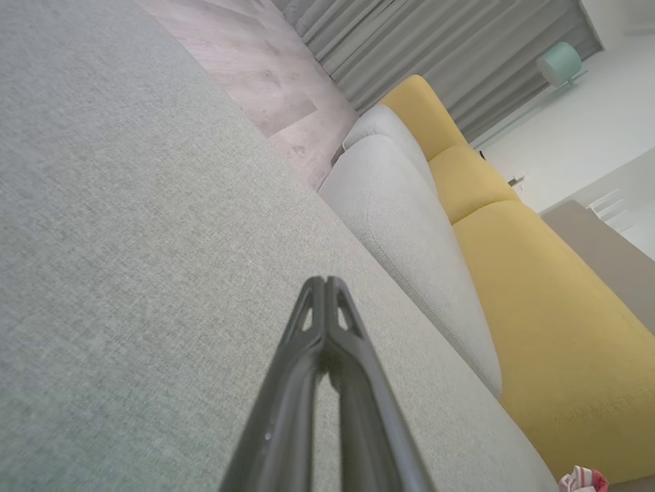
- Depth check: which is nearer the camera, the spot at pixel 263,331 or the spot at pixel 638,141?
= spot at pixel 263,331
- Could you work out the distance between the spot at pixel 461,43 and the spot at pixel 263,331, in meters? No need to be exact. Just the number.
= 3.7
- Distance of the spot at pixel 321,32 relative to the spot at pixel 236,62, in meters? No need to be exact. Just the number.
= 2.1
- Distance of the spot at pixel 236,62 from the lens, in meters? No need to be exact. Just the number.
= 1.5
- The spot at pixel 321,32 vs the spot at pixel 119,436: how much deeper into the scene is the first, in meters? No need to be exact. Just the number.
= 3.1
